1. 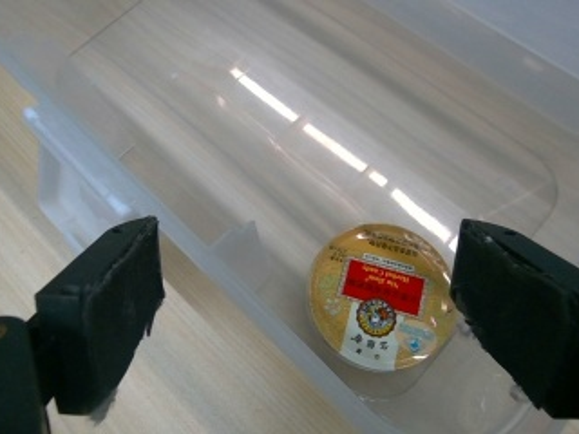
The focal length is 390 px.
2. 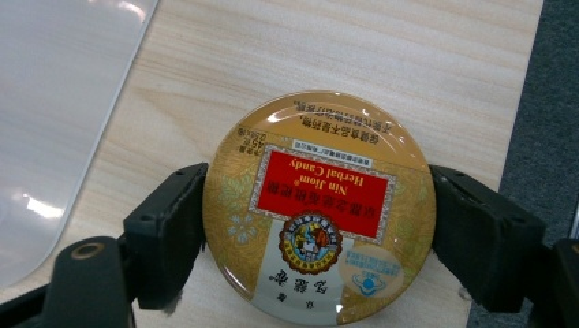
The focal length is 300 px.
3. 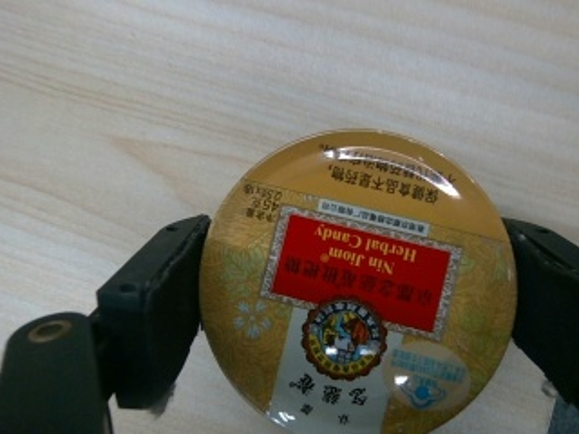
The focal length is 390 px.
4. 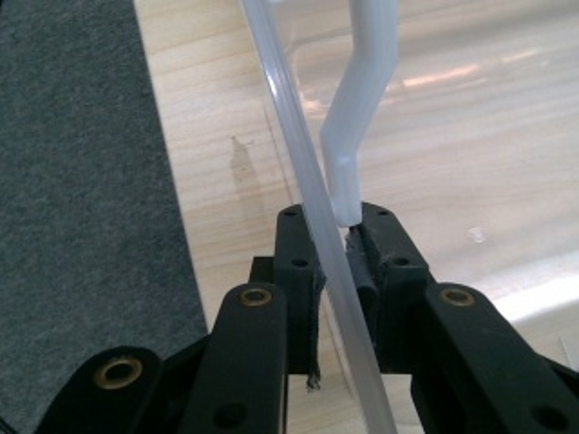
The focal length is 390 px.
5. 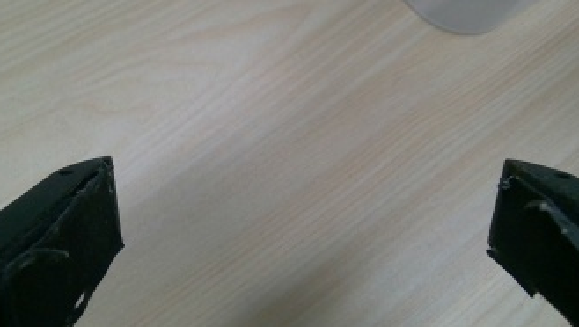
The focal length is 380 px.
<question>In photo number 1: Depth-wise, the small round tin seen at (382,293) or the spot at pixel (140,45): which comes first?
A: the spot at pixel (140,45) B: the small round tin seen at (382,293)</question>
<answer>B: the small round tin seen at (382,293)</answer>
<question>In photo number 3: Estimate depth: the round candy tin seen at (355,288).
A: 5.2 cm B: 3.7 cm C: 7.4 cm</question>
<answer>C: 7.4 cm</answer>
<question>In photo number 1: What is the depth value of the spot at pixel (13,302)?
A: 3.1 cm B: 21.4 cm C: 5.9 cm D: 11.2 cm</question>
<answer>B: 21.4 cm</answer>
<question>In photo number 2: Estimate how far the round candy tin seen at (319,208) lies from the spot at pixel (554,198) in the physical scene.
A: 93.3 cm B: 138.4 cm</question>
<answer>A: 93.3 cm</answer>
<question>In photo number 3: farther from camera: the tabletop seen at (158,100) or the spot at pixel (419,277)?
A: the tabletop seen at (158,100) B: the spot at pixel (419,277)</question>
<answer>A: the tabletop seen at (158,100)</answer>
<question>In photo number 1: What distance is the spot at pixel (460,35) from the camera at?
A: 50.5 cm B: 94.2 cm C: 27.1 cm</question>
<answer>C: 27.1 cm</answer>
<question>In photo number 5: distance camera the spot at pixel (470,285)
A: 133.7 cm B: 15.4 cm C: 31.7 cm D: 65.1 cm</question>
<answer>B: 15.4 cm</answer>
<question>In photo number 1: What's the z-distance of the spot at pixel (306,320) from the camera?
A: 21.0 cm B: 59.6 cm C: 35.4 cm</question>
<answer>A: 21.0 cm</answer>
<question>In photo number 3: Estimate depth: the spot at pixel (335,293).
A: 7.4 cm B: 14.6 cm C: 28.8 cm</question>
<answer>A: 7.4 cm</answer>
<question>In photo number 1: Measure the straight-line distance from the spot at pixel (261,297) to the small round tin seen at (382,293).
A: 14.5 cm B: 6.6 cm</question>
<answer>B: 6.6 cm</answer>
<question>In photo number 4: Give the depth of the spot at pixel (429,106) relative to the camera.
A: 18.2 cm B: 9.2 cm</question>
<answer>A: 18.2 cm</answer>
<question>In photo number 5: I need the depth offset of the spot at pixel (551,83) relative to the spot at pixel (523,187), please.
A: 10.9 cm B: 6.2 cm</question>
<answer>A: 10.9 cm</answer>
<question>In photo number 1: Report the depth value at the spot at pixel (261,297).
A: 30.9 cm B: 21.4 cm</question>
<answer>B: 21.4 cm</answer>
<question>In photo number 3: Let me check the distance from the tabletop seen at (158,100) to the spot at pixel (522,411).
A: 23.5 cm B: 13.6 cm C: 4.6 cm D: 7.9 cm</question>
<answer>B: 13.6 cm</answer>
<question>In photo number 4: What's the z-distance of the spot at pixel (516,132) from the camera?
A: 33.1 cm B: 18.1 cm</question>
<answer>B: 18.1 cm</answer>
